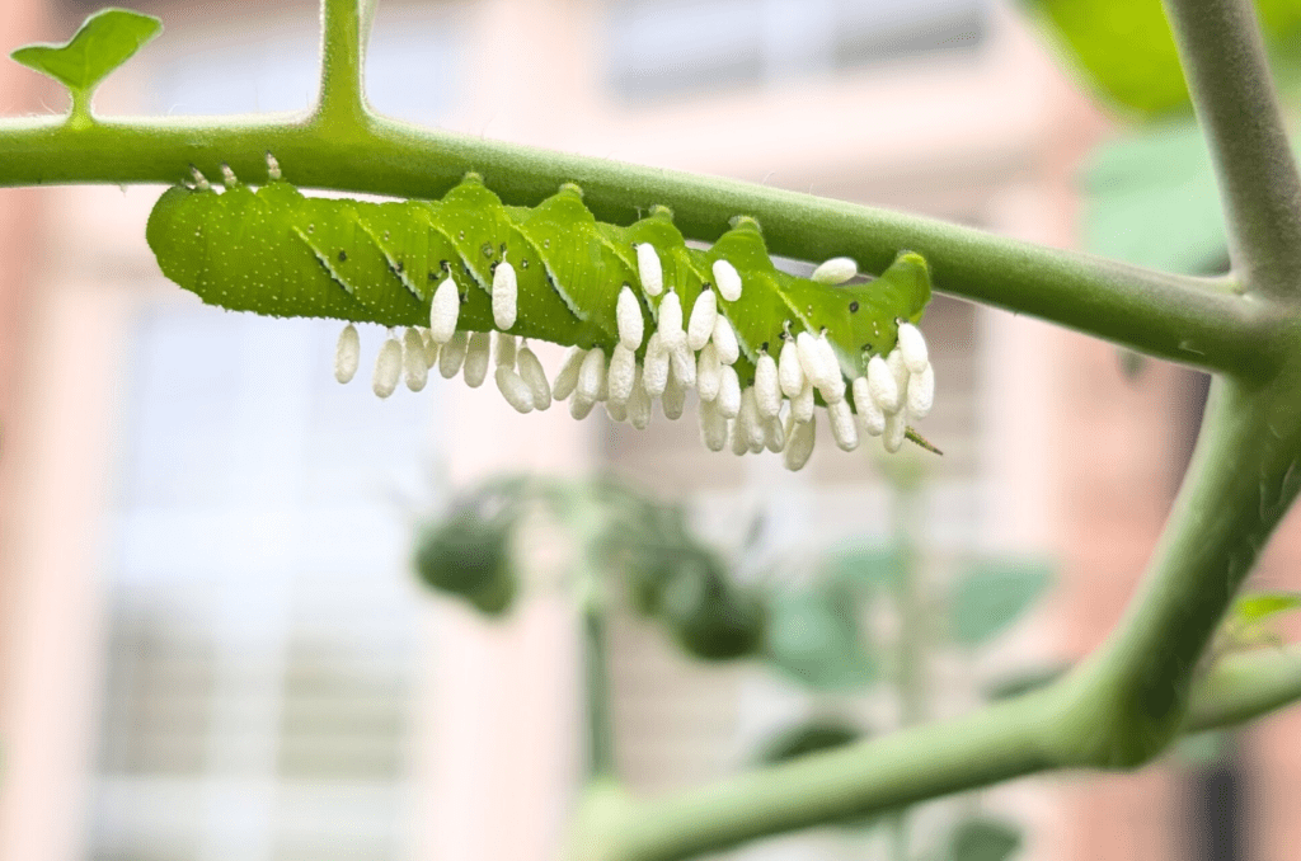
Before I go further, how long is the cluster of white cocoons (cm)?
5.0 cm
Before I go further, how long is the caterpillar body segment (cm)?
6.8 cm
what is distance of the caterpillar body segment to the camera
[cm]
18.0 cm
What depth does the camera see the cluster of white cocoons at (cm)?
17.4 cm
